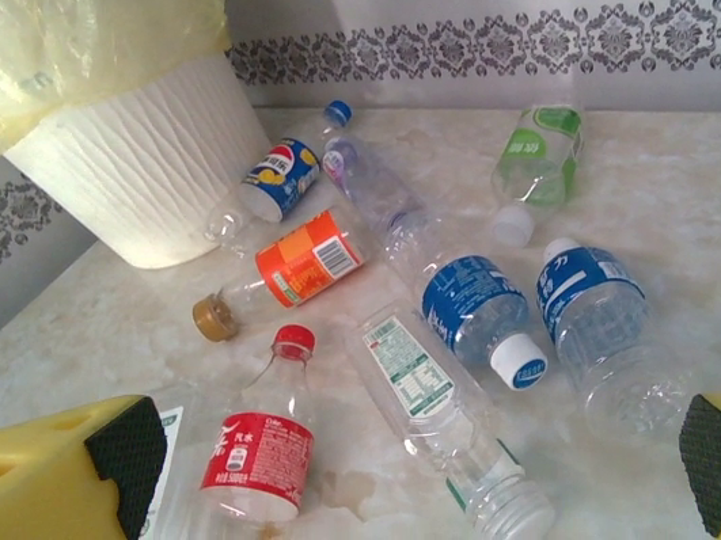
[request] width check, the white-green label at column 435, row 384 vs 70mm: is it wider
True or false?
[reply] False
[request] Please identify which of the white-green label at column 435, row 384 and the bin at column 136, row 181 is nearest the camera. Answer in a sentence.
[reply] The white-green label is in front.
